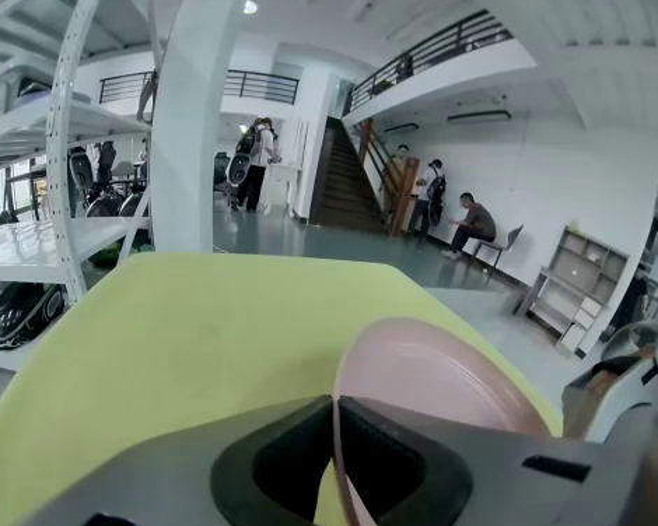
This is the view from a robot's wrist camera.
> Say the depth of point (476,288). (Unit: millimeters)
Close to 2052 millimeters.
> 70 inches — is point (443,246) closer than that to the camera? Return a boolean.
False
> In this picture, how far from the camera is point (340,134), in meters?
Roughly 4.926 meters from the viewpoint.
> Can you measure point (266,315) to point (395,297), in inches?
I get 9.6 inches.
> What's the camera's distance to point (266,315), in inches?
Estimated at 10.6 inches.
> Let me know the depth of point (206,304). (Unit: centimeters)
Roughly 26.2 centimeters.
